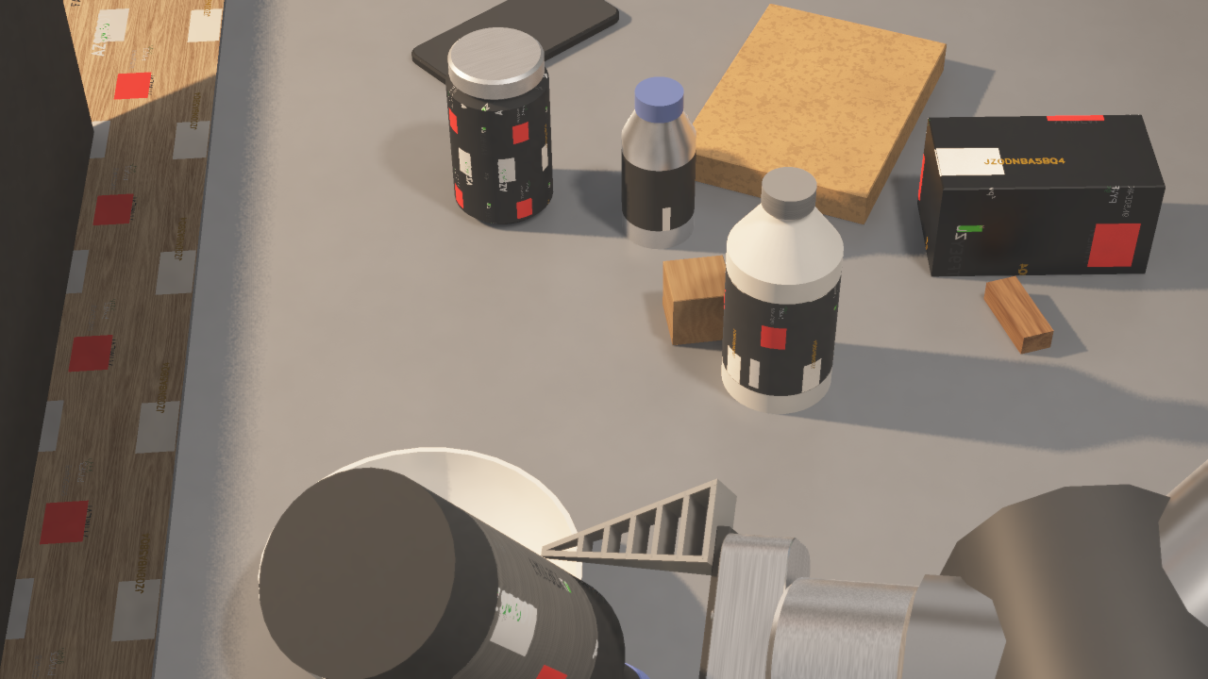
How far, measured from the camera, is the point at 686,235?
1279 mm

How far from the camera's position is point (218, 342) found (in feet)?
4.00

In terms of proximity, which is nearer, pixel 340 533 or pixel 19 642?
pixel 340 533

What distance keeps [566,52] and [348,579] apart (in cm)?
79.1

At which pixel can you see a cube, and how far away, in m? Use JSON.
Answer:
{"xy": [695, 299], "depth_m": 1.187}

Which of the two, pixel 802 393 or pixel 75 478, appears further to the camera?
pixel 75 478

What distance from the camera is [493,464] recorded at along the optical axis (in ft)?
3.53

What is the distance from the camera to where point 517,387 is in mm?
1187

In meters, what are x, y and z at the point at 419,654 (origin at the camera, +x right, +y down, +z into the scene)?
(-0.064, 0.109, 0.687)

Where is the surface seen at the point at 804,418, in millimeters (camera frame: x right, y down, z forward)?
(117, 46, 1166)

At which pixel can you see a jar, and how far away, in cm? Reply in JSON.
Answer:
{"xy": [499, 125], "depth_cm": 123.2}

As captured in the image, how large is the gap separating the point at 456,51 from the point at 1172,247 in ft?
1.55

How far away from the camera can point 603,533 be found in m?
0.84

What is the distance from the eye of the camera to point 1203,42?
143.2cm

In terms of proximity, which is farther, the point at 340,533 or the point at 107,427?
the point at 107,427

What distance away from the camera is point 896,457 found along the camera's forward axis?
1.14m

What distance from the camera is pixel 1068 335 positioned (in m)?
1.21

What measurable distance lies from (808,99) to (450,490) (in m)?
0.42

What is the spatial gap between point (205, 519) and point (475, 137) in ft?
0.97
